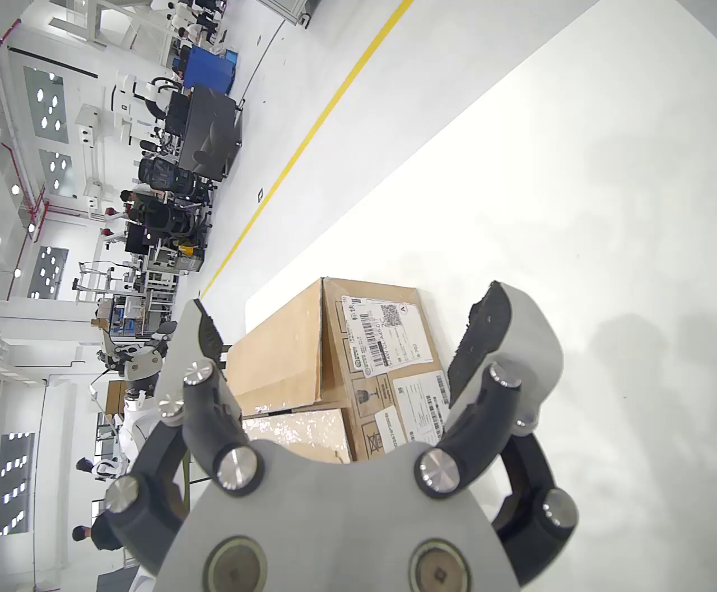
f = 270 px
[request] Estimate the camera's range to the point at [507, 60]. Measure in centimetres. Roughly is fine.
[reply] Estimated at 89 cm.
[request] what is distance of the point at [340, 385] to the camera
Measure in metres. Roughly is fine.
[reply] Approximately 0.25 m.
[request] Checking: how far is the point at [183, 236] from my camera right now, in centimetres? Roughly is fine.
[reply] Roughly 387 cm.
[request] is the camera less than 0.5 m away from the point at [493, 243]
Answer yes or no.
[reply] yes
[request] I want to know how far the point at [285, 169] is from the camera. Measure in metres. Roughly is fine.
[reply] It's roughly 2.37 m from the lens.
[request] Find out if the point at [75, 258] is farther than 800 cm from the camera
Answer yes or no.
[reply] no
